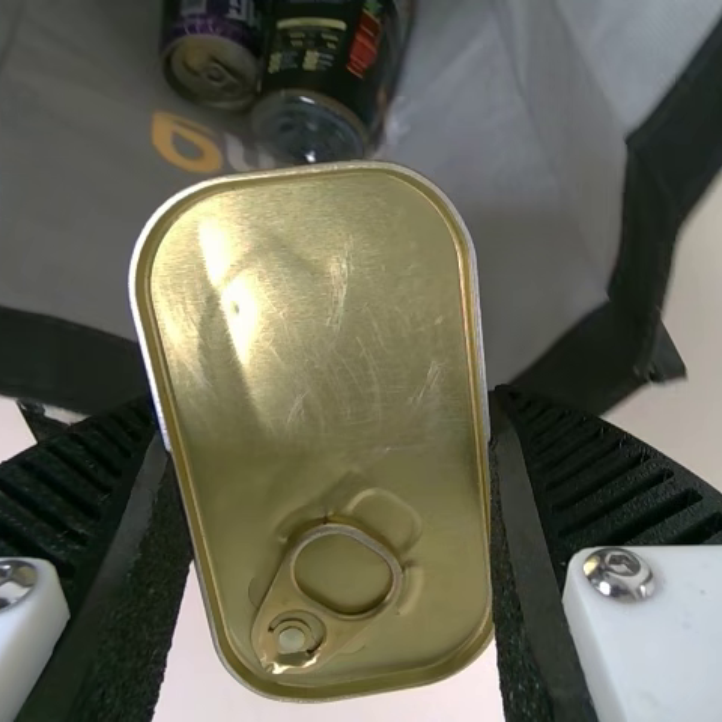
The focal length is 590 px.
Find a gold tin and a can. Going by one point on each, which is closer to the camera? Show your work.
Gold tin: at (304, 297), depth ≈ 9.8 cm
Can: at (334, 53), depth ≈ 28.2 cm
Comparison: 9.8 < 28.2
Closer: gold tin
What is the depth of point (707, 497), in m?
0.079
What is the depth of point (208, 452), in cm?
10.0
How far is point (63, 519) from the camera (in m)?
0.079
